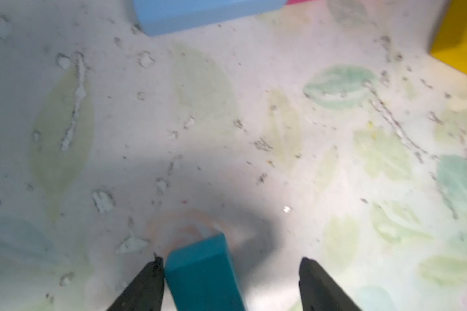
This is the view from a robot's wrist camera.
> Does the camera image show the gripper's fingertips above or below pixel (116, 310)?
above
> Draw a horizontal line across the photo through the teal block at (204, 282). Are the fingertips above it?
yes
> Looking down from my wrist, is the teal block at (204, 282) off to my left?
yes
